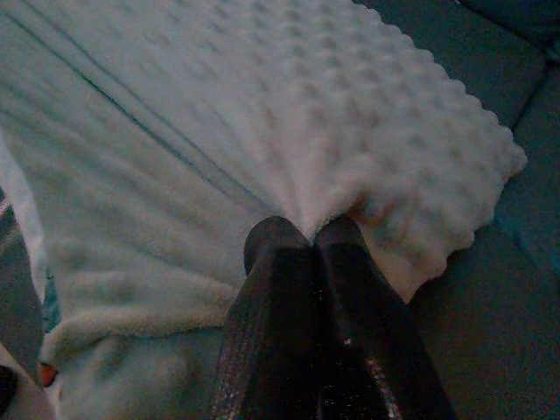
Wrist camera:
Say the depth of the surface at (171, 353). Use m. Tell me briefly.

The camera is separated from the surface at (171, 353) by 0.084 meters.

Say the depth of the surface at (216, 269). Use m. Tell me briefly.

The camera is separated from the surface at (216, 269) by 0.099 meters.

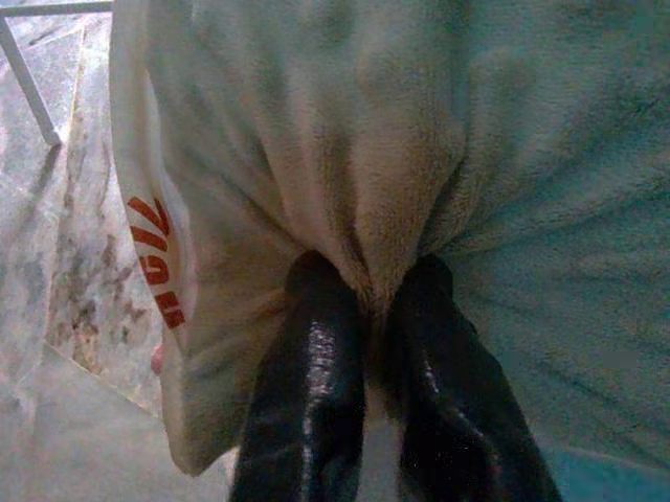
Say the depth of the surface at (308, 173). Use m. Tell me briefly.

The camera is separated from the surface at (308, 173) by 0.079 meters.

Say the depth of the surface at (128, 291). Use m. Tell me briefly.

The camera is separated from the surface at (128, 291) by 0.526 meters.

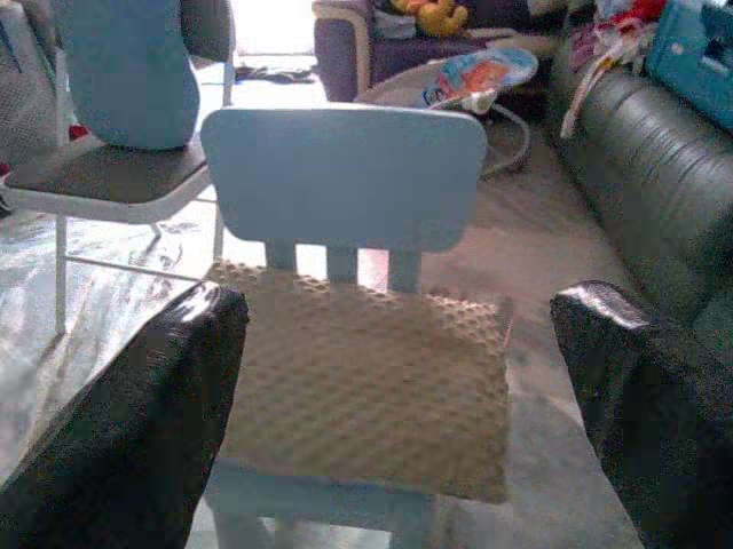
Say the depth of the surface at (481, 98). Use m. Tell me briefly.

The camera is separated from the surface at (481, 98) by 1.406 meters.

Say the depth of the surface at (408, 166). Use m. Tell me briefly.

The camera is separated from the surface at (408, 166) by 0.551 meters.

